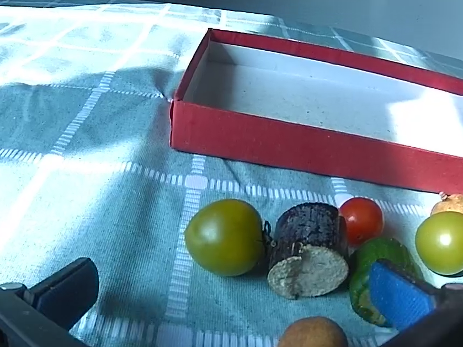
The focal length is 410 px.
**A lid slides in horizontally and hides the small brown fruit near <313, 346> only after hiding the green tomato near <225, 236>. From which side of the image does it enter: left or right?**
left

**If a tool sweeps the green tomato near <225, 236> leftward in the camera image, does the green tomato near <225, 236> get closer to the small brown fruit near <313, 346>?**
no

**If this image were a map with north pointing up, which of the small brown fruit near <313, 346> or the green tomato near <225, 236> would lie further north?**
the green tomato

